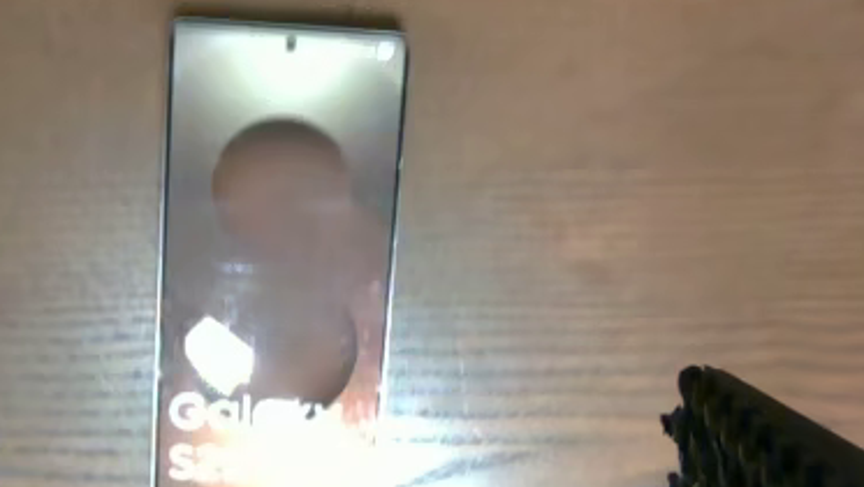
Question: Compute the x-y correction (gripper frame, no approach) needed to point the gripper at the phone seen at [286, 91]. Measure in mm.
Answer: left 19, down 21

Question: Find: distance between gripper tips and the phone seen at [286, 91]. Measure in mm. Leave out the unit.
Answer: 159

